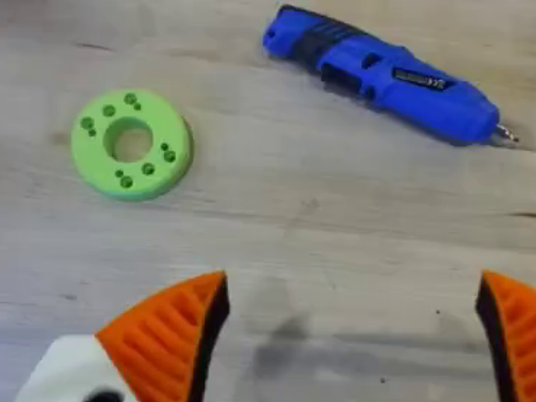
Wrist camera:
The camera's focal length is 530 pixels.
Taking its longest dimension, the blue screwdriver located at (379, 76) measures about 9.3 inches.
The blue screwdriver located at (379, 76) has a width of 2.2 inches.
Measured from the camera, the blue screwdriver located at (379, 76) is 17.1 inches away.
